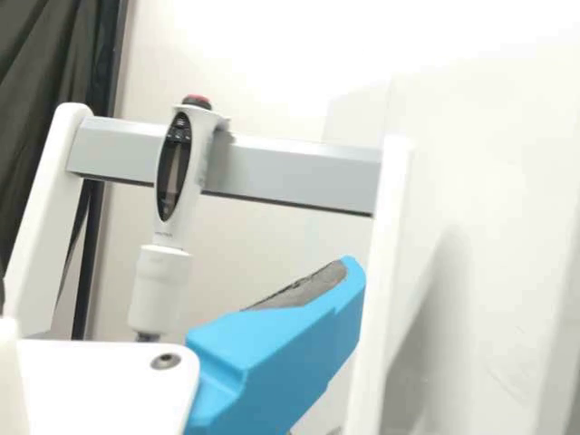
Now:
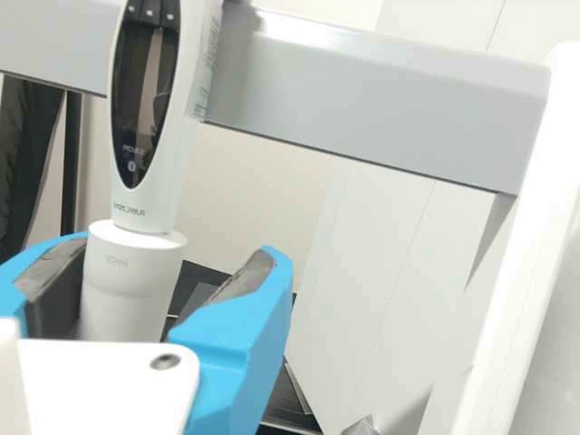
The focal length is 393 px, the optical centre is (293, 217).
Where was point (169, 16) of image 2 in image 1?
[187, 137]
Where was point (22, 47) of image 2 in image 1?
[101, 161]
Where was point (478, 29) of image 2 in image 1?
[377, 136]
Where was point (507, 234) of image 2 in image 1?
[373, 234]
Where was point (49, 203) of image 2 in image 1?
[62, 314]
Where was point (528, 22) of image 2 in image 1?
[400, 129]
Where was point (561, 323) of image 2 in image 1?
[442, 306]
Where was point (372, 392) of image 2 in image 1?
[343, 408]
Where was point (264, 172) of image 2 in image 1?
[259, 267]
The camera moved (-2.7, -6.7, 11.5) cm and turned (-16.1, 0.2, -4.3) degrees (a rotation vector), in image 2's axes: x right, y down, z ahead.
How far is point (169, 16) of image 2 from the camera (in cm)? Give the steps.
Same point in image 1: (187, 137)
Lens distortion: small
Without the rotation = (187, 137) rotated by (16.1, -0.2, 4.3) degrees = (185, 2)
Parallax in x = 185 - 169 = 16 px
Pixels from centre = 185 - 293 = -108 px
Depth = (focal length * move right - pixels from centre * move ahead) / parallax = (393 * (-2.7) - (-108) * 11.5) / 16 = (-1061.1 - (-1242)) / 16 = 180.9 / 16 = 11.3 cm
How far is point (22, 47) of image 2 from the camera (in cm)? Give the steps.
Same point in image 1: (101, 161)
Lens distortion: small
Without the rotation = (101, 161) rotated by (16.1, -0.2, 4.3) degrees = (91, 24)
Parallax in x = 91 - 22 = 69 px
Pixels from centre = 91 - 293 = -202 px
Depth = (focal length * move right - pixels from centre * move ahead) / parallax = (393 * (-2.7) - (-202) * 11.5) / 69 = (-1061.1 - (-2323)) / 69 = 1261.9 / 69 = 18.3 cm
